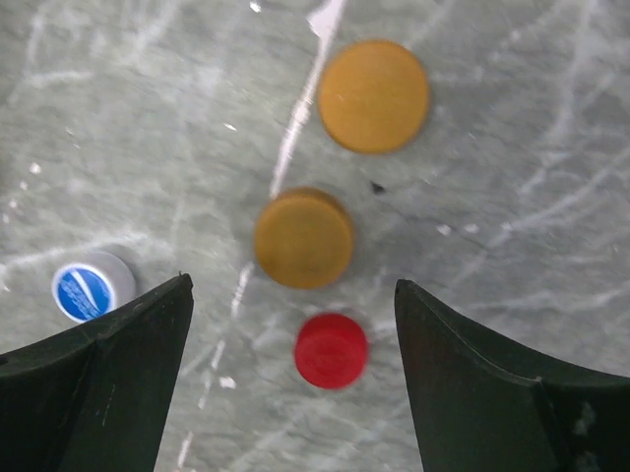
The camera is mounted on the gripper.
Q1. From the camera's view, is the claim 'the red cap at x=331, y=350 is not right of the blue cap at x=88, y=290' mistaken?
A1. yes

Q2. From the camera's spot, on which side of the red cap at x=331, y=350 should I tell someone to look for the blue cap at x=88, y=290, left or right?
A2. left

